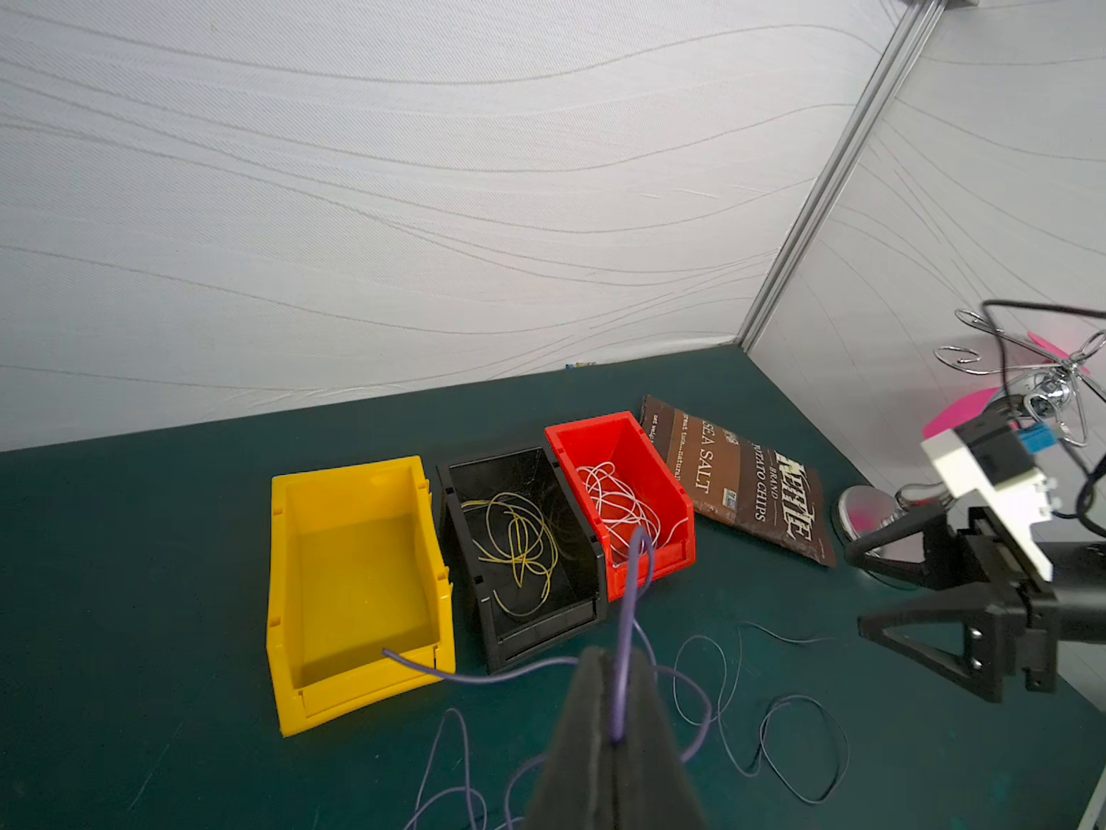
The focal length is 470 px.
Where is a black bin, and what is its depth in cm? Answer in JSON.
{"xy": [526, 471], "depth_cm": 52.5}
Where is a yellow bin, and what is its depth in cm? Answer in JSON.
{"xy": [357, 561], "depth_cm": 44.8}
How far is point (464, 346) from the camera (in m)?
0.646
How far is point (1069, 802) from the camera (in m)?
0.489
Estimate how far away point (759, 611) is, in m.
0.540
